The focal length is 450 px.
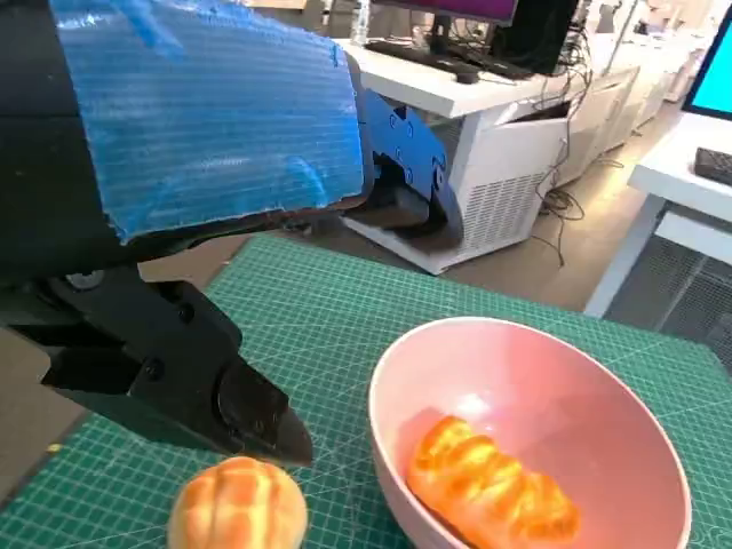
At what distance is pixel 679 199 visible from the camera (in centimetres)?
93.0

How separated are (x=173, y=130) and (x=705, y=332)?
4.599ft

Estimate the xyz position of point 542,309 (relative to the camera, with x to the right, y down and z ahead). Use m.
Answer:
(0.216, 0.039, 0.542)

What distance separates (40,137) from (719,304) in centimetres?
136.7

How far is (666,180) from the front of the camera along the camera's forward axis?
36.70 inches

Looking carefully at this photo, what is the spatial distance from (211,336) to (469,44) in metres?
1.821

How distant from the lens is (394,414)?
328 millimetres

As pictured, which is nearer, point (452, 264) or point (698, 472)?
point (698, 472)

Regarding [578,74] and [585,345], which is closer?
[585,345]

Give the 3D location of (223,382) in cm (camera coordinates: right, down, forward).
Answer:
(-2.7, 2.0, 8.7)

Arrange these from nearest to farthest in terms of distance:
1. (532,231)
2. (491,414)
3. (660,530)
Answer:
(660,530)
(491,414)
(532,231)

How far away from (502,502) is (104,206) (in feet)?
0.950

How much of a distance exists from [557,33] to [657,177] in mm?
751

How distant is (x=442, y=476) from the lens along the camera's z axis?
0.293 metres

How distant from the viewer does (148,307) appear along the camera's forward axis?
7.6 cm

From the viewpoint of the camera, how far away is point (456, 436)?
0.312m

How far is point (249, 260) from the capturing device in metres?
0.530

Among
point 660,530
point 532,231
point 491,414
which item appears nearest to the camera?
point 660,530

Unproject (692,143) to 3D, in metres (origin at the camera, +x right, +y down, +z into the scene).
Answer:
(0.816, -0.333, 1.105)

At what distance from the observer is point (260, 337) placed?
0.430 meters

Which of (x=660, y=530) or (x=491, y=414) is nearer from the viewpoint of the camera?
(x=660, y=530)

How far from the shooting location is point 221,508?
0.252 m
